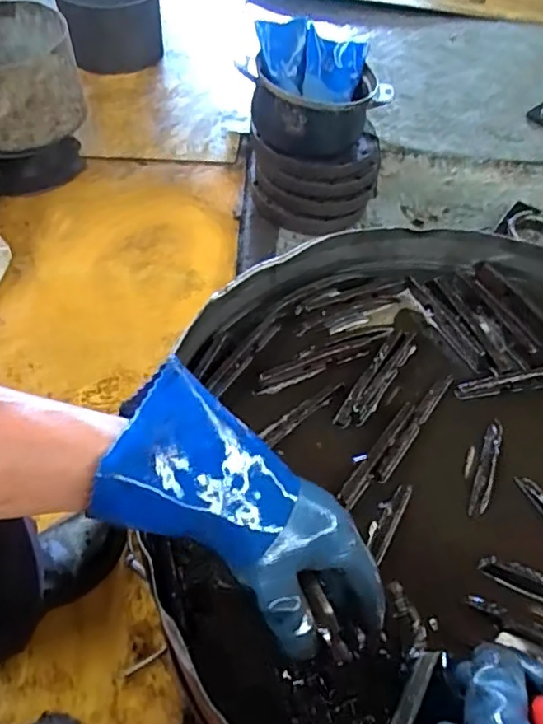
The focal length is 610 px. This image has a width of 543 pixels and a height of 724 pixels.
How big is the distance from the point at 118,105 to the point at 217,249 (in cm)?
62.0

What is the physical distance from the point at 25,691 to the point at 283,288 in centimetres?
60.6

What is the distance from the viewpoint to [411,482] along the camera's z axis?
0.56m

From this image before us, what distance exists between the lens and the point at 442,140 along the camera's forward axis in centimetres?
156.1

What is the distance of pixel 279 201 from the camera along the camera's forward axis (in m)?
1.27

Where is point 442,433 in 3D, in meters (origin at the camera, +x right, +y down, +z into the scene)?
(0.167, 0.070, 0.587)

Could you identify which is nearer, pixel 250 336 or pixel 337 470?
pixel 337 470

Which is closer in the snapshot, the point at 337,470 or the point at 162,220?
the point at 337,470

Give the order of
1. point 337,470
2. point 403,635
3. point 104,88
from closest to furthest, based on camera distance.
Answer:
point 403,635 → point 337,470 → point 104,88

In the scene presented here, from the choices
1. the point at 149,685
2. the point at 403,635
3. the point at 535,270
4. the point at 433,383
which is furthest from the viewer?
the point at 149,685

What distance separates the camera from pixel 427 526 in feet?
1.76

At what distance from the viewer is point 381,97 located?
1.15 m

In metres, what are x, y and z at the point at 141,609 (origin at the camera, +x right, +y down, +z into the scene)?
(-0.178, 0.340, 0.830)

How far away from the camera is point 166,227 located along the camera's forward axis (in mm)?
1315

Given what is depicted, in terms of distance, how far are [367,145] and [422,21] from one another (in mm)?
1044

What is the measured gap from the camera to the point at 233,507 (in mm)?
378

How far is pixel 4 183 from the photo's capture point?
1368mm

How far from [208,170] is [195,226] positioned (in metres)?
0.23

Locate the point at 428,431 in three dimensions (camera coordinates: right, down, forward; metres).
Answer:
(0.154, 0.068, 0.589)

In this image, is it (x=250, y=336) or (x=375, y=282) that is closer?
(x=250, y=336)

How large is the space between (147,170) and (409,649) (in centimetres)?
126.9

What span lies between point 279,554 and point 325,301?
35.3 centimetres

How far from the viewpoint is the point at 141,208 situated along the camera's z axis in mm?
1364
